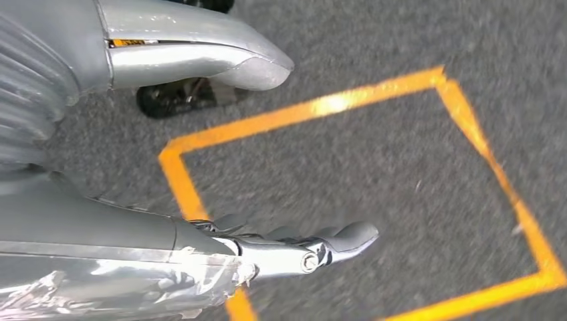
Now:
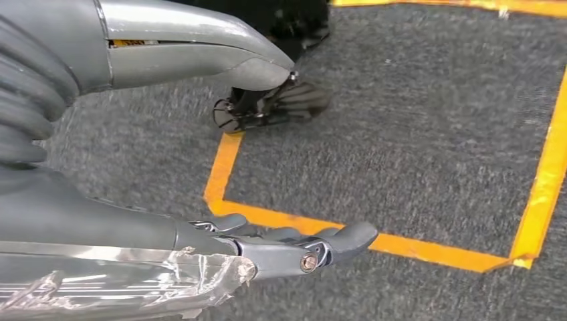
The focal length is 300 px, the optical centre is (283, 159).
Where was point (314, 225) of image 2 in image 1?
hidden
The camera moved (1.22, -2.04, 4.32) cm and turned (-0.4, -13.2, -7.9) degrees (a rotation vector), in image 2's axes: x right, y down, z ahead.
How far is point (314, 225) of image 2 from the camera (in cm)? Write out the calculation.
Match in image 1: hidden, so can't triangulate
Depth: about 68.2 cm
